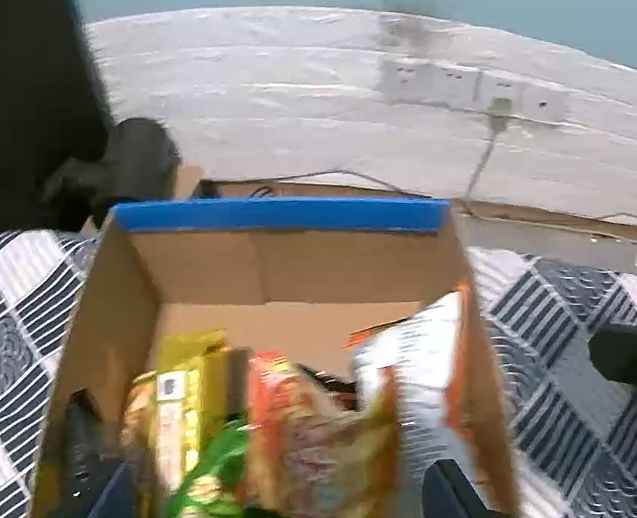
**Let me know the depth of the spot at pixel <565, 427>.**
11.9 inches

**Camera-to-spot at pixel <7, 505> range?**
10.3 inches

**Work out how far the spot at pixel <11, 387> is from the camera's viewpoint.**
12.6 inches

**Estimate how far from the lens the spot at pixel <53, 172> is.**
26.0 inches

